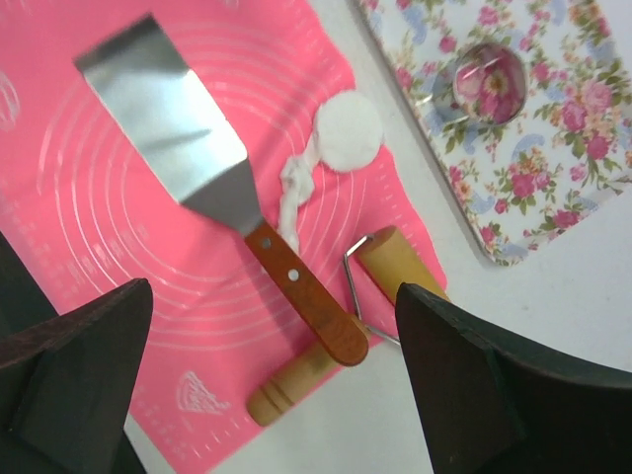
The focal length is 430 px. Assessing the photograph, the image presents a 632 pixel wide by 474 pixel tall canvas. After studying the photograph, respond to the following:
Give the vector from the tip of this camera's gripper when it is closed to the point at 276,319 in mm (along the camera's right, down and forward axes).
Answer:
(-19, 51, 207)

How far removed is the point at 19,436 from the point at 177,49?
1.062 feet

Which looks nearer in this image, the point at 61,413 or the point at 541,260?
the point at 61,413

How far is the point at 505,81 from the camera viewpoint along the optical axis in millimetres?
405

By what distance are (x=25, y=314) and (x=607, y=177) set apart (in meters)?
0.536

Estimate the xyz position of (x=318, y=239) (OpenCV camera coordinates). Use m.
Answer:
(0.001, 0.002, 0.363)

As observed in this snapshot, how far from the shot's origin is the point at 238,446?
1.160ft

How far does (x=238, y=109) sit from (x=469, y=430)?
0.305 metres

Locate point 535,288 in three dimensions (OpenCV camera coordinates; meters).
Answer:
(0.210, 0.050, 0.428)

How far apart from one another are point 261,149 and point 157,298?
14.6cm

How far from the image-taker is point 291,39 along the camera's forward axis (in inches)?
13.91

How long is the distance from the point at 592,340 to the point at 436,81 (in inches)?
11.83

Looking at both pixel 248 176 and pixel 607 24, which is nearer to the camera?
pixel 248 176

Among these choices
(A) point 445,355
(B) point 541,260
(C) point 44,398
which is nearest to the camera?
(C) point 44,398

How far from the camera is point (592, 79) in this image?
0.433 metres

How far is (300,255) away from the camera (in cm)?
35.7

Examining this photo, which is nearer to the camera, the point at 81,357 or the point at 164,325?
the point at 81,357

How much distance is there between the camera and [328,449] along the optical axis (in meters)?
0.376

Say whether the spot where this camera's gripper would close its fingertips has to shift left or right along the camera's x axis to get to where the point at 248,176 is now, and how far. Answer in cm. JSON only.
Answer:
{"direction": "left", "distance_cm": 4.0}

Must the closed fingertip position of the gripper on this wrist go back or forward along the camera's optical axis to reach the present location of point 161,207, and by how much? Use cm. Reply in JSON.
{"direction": "forward", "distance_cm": 18.2}

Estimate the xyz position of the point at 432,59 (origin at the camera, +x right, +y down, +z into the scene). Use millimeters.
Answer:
(101, -157, 386)

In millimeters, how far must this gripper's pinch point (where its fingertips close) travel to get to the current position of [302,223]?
210

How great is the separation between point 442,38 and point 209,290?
299mm

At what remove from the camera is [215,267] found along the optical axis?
341mm

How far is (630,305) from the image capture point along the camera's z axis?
45.9 cm

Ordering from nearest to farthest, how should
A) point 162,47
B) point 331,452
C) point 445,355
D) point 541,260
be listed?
point 445,355 < point 162,47 < point 331,452 < point 541,260

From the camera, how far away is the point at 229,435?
351mm
